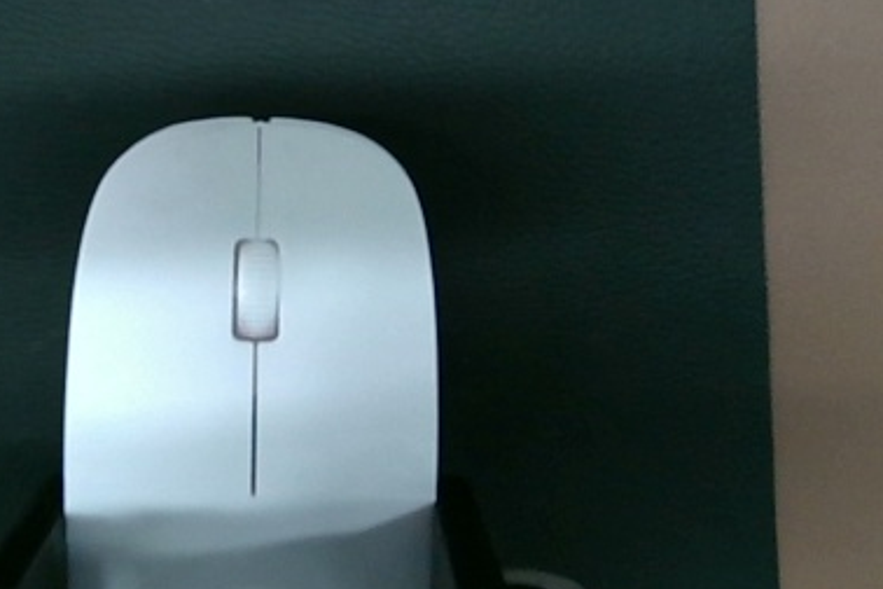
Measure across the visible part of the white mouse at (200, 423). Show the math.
Real size ~ 5.6 cm
Edges: (66, 423), (435, 423)
Apparent size = 435 - 66 = 369 px
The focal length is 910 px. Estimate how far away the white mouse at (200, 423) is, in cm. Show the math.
Distance = focal length * real size / apparent size = 910 * 5.6 / 369 = 13.8 cm
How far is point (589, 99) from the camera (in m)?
0.16
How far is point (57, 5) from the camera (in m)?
0.16
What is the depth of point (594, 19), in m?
0.16
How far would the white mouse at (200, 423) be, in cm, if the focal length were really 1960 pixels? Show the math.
Distance = focal length * real size / apparent size = 1960 * 5.6 / 369 = 29.7 cm
